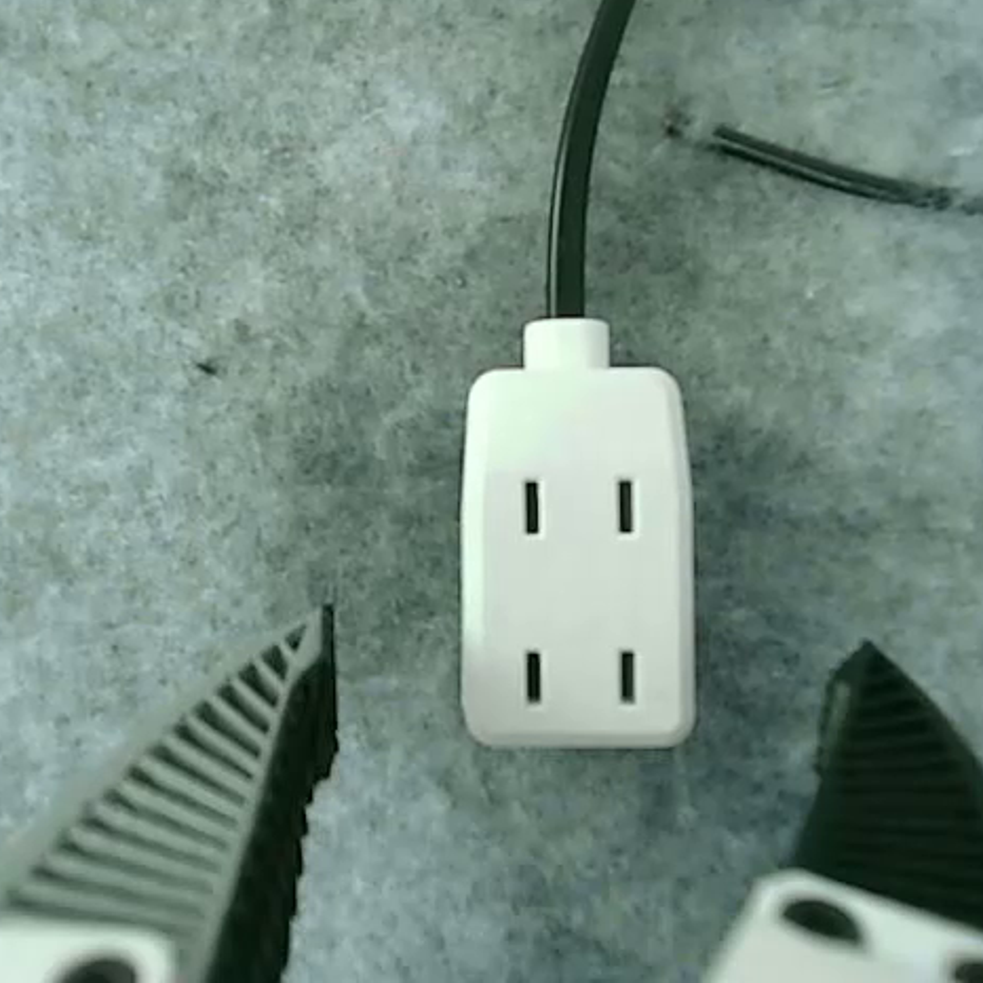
[request] Before the grasp: does the white rectangular double socket block at <581, 496> fit within a 6.5 cm grip aperture? Write 1 for yes and 0 for no.
[reply] 1
[request] In terms of distance to the camera, which is greater: the grey felt worktop at <83, 290> or the white rectangular double socket block at <581, 496>?
[reply] grey felt worktop
[request] how big is the white rectangular double socket block at <581, 496> lengthwise
(in cm)
[reply] 5.2
